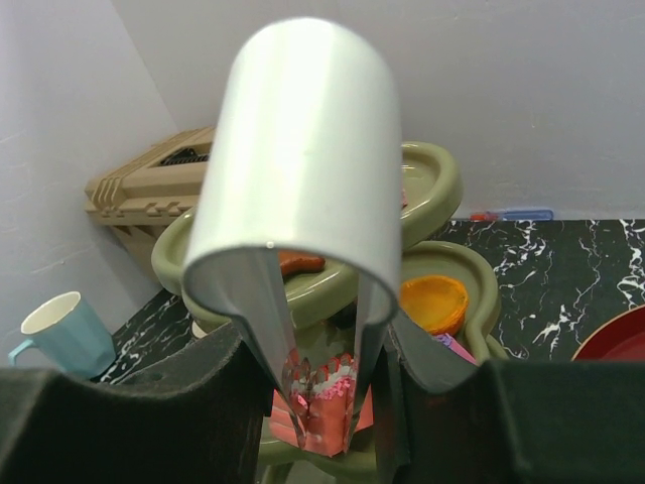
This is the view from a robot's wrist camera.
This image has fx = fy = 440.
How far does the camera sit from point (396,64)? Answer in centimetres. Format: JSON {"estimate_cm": 62.4}
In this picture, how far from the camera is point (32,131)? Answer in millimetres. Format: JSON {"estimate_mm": 684}
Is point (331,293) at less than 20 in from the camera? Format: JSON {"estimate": true}
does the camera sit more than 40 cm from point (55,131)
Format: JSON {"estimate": true}
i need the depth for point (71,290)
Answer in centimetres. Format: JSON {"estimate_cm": 73.0}
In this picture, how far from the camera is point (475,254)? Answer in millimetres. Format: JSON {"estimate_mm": 356}
